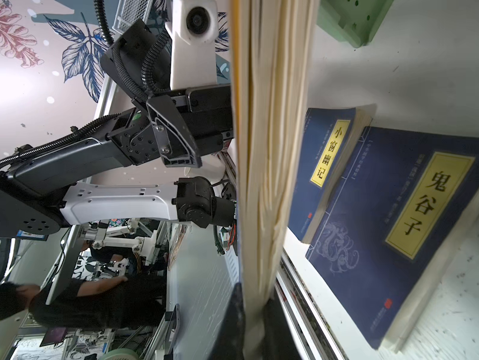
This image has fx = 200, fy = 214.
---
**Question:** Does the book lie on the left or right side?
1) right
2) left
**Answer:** 1

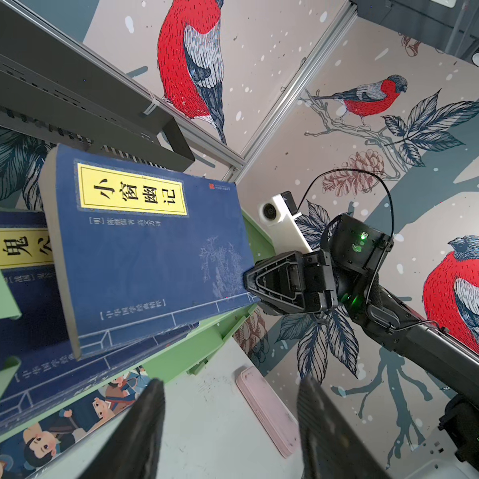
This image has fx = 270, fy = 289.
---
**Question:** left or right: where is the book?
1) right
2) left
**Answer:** 2

